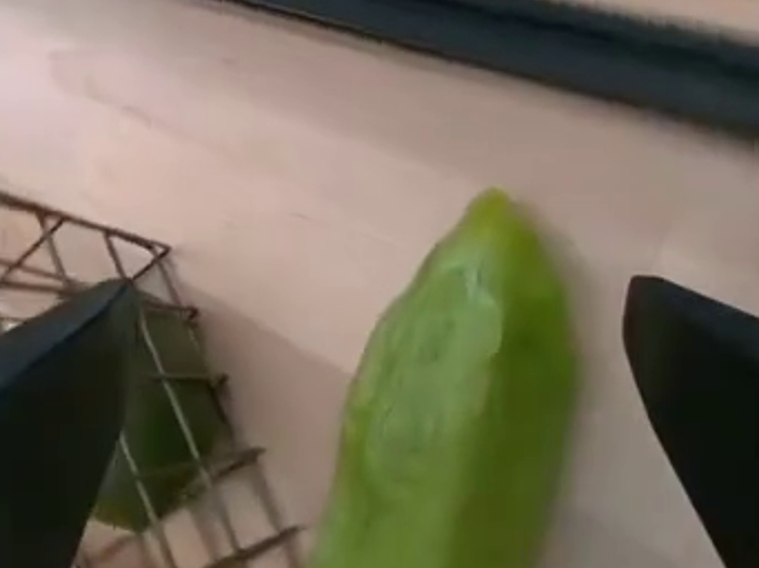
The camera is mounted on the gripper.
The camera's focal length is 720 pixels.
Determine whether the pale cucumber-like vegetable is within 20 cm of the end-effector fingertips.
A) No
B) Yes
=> B
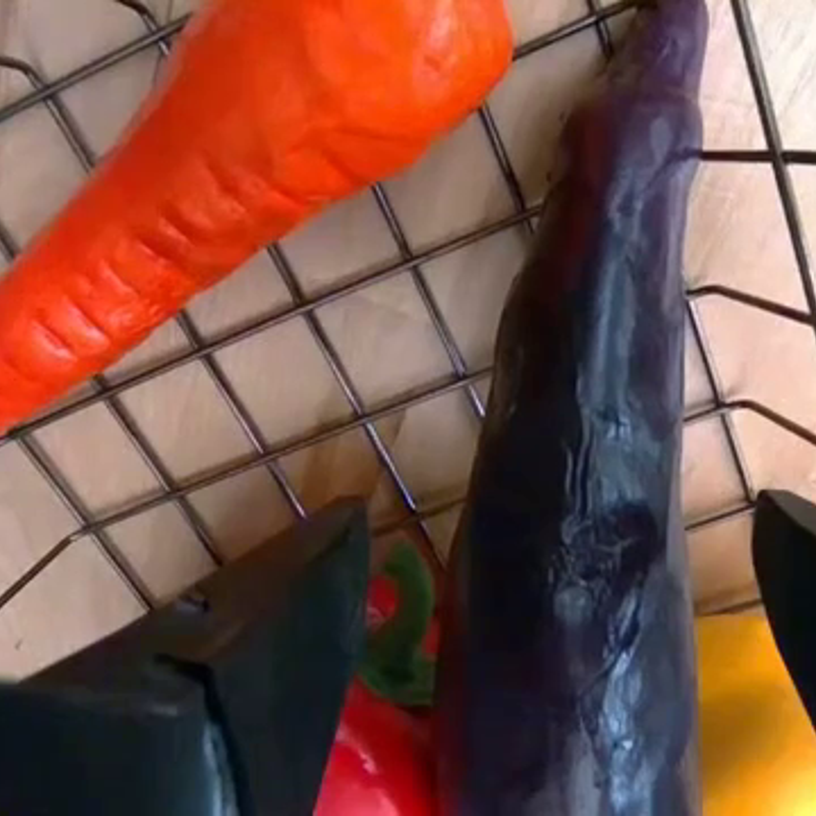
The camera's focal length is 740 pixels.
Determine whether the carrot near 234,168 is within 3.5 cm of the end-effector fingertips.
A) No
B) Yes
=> A
